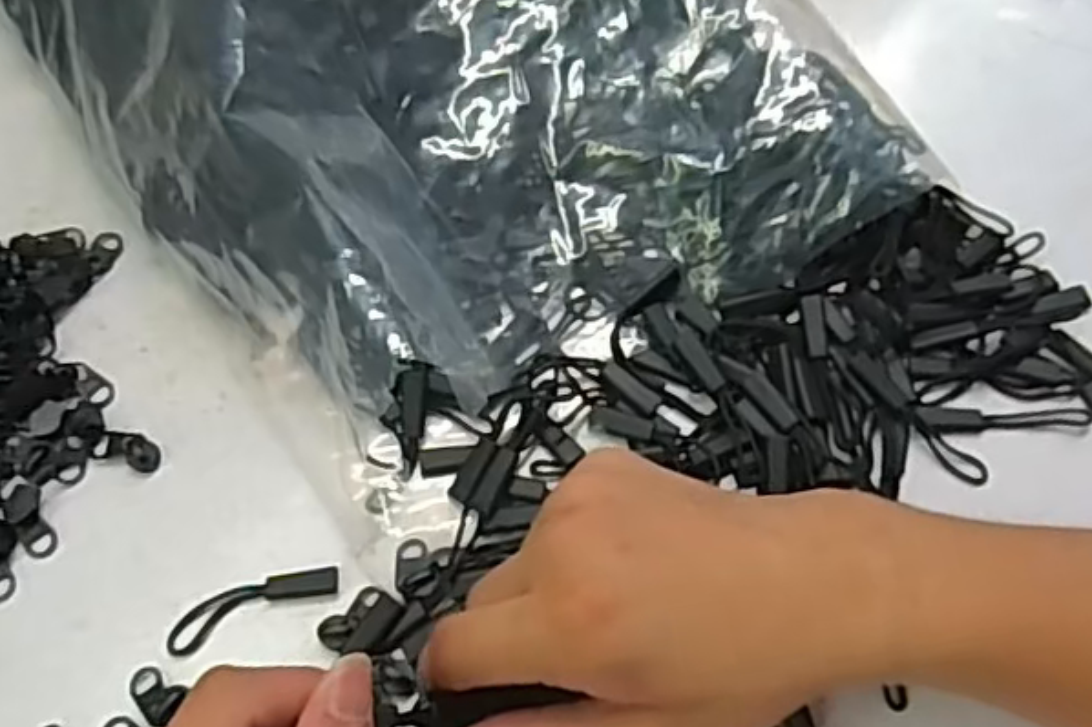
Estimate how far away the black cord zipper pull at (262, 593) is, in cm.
33.8
